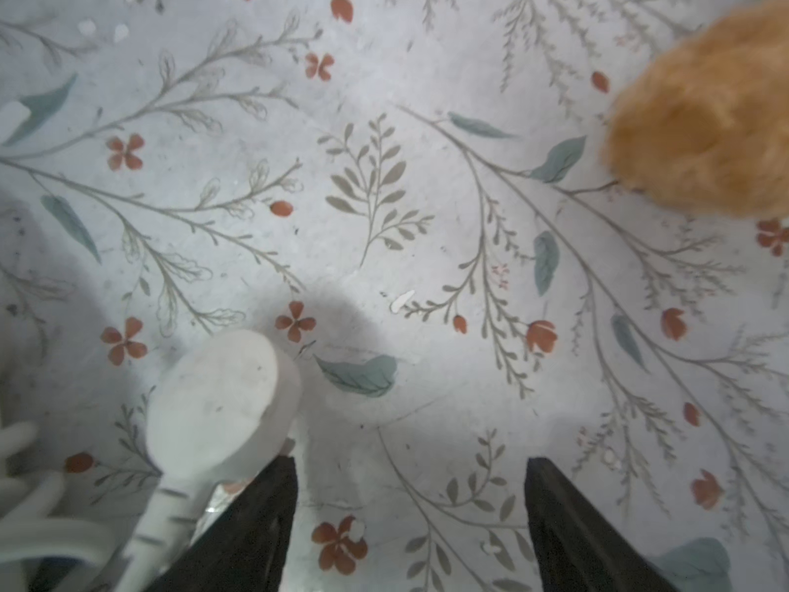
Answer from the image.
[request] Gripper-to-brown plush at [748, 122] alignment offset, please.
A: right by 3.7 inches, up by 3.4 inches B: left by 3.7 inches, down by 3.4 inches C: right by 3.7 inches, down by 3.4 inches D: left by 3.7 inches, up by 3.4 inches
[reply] A
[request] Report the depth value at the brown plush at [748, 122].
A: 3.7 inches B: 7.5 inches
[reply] A
